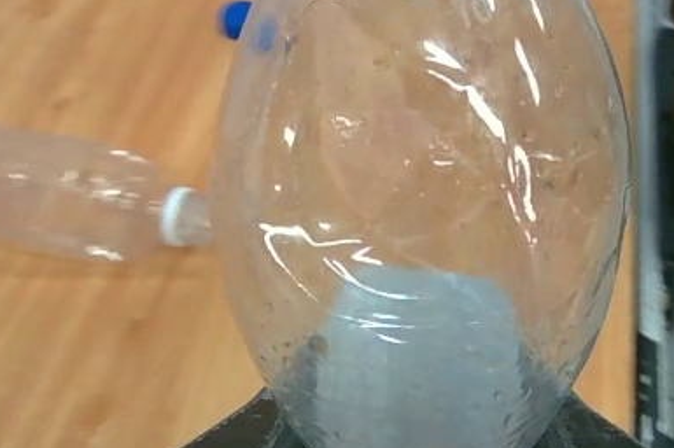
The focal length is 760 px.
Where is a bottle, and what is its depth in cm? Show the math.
Position in the image: (46, 191)
Opposite edges: (4, 243), (27, 129)
Size in pixels = √((27 − 4)² + (243 − 129)²) = 116 px
Actual size ≈ 6.1 cm
Depth = focal length × actual size / size in pixels = 760 × 6.1 / 116 = 40.0 cm
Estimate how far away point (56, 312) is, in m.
0.399
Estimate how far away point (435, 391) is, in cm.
7.9
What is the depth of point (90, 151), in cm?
39.2
